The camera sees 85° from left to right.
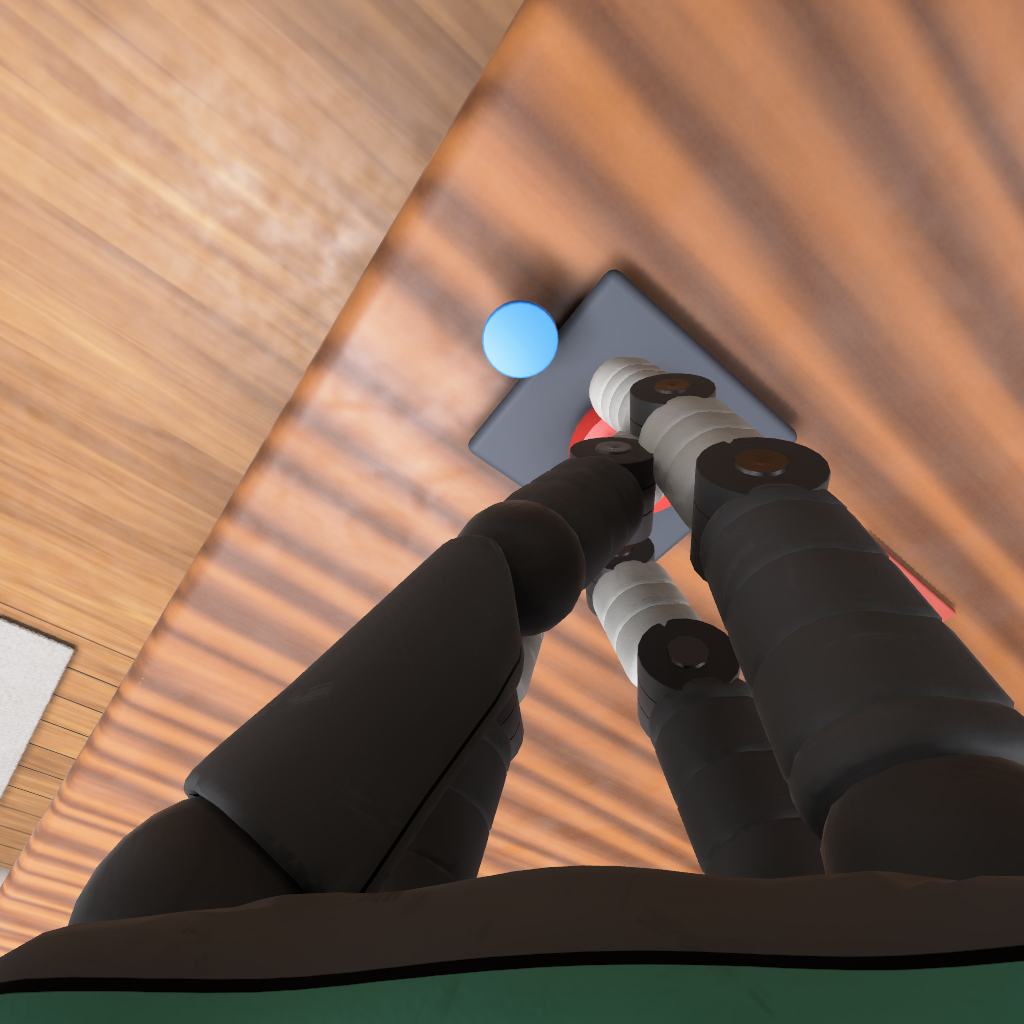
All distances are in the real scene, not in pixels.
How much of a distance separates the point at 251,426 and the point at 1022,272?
1127 millimetres

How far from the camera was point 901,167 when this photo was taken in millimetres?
227

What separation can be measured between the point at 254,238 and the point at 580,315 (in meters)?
0.884

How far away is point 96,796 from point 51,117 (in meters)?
0.956

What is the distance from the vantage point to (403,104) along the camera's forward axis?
0.816m

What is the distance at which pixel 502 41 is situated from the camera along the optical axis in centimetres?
21.4

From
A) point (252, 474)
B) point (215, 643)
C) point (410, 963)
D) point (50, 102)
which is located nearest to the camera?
point (410, 963)

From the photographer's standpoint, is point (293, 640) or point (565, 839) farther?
point (565, 839)

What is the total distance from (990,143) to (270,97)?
922 mm

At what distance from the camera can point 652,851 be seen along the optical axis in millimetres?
527

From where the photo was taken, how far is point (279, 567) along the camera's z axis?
0.343m

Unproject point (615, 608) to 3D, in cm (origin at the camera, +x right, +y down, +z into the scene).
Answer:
(2.1, 2.0, 11.5)

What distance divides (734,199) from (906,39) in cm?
7.3

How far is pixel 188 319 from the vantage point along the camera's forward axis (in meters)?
0.985

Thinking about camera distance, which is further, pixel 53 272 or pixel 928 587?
pixel 53 272

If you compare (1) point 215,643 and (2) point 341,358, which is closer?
(2) point 341,358

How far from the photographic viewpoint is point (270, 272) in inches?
37.09

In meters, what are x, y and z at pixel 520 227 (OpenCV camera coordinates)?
(0.004, -0.122, 0.240)

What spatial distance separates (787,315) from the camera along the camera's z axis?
0.851ft

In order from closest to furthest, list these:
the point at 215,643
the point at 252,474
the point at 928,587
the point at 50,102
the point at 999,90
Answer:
the point at 999,90 → the point at 252,474 → the point at 928,587 → the point at 215,643 → the point at 50,102

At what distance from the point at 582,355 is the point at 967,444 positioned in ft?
0.707

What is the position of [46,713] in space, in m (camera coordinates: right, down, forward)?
(-1.321, 0.572, 1.582)

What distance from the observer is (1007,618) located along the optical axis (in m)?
0.362
